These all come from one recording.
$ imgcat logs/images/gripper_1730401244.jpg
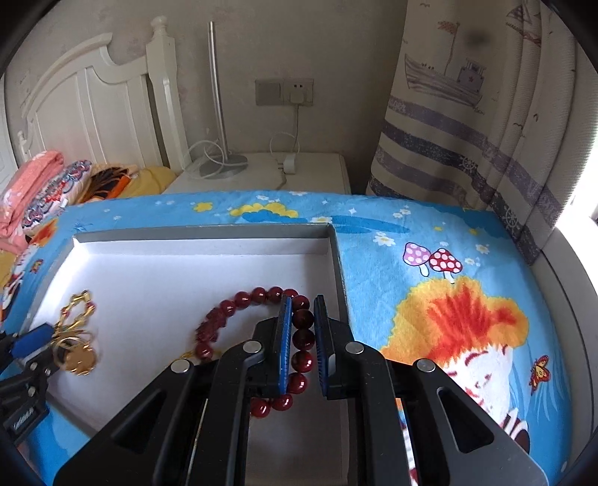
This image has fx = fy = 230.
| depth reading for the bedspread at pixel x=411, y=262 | 0.182 m |
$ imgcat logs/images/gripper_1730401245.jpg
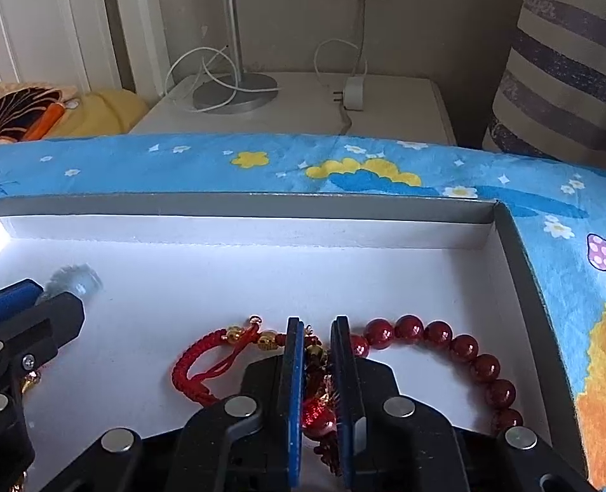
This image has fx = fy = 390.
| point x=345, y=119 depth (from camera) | 0.553 m |
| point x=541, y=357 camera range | 0.118 m |
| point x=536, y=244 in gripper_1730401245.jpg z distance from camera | 0.182 m |
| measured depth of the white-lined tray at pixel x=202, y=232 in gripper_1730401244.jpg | 0.173 m |
